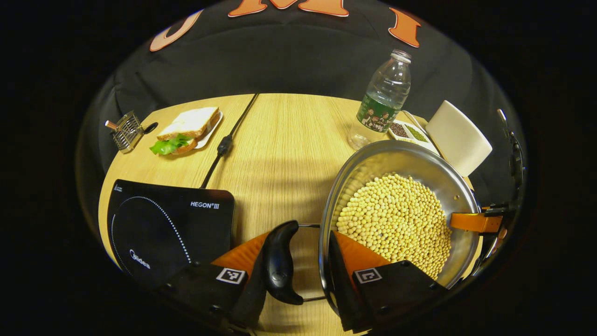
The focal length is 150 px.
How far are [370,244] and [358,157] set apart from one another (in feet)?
0.399

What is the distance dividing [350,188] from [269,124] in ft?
0.732

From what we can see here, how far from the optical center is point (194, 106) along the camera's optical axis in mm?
349

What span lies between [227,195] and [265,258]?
9.1 centimetres

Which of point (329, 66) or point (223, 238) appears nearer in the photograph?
point (223, 238)

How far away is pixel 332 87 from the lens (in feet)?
1.334

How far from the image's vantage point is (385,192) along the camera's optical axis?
188 millimetres

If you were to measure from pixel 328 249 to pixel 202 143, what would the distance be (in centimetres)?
27.6

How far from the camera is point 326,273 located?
80 mm

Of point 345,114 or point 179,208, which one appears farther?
point 345,114

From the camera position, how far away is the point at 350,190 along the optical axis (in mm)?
177

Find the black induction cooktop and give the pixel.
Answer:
(158, 229)

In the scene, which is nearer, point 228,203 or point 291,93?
point 228,203

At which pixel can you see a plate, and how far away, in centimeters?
(212, 132), 25.7 centimeters

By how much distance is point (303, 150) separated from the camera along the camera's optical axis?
0.858 feet

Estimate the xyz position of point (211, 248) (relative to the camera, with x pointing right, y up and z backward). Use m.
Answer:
(-0.086, -0.089, -0.107)

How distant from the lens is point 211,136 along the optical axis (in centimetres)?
26.2

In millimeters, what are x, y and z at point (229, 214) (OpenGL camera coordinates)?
(-72, -54, -135)

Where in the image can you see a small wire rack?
[127,130]

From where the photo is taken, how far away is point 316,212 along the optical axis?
0.192 meters

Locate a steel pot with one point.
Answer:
[450, 185]
